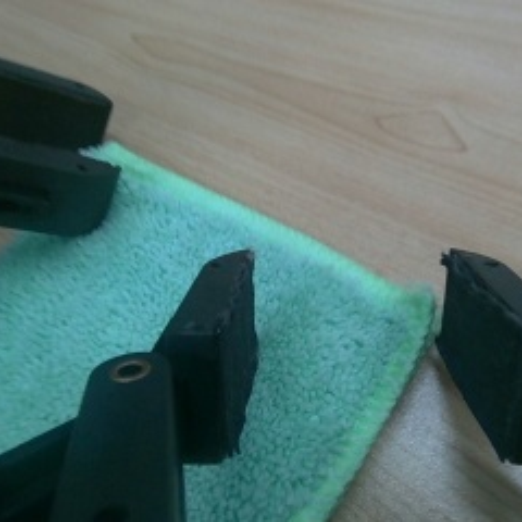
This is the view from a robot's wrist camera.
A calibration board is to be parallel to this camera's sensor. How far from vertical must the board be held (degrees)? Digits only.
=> 55
